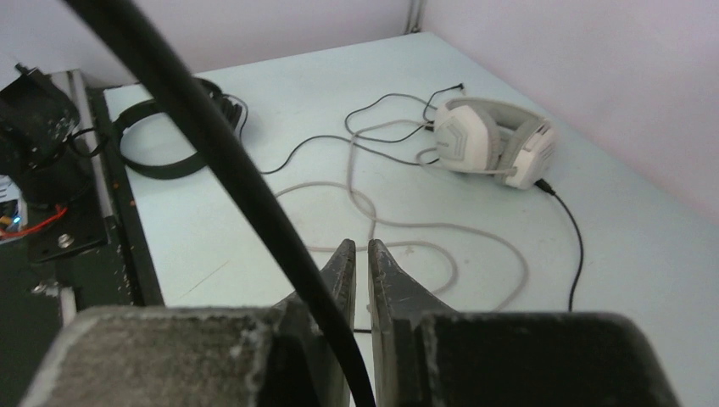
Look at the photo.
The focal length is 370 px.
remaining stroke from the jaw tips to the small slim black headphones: 25.4 cm.
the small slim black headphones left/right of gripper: Left.
